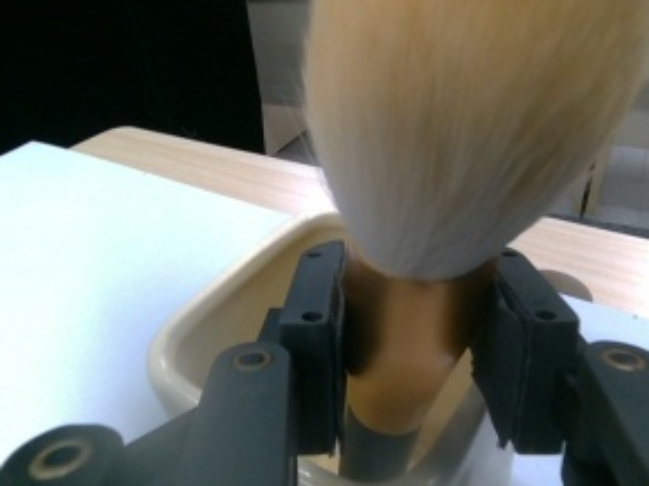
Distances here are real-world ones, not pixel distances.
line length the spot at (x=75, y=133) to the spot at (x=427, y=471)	57 in
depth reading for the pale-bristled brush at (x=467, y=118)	2 in
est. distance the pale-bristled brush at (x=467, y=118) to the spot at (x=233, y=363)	2 in
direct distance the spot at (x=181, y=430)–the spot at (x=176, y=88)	56 in
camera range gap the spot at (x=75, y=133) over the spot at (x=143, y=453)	50 in
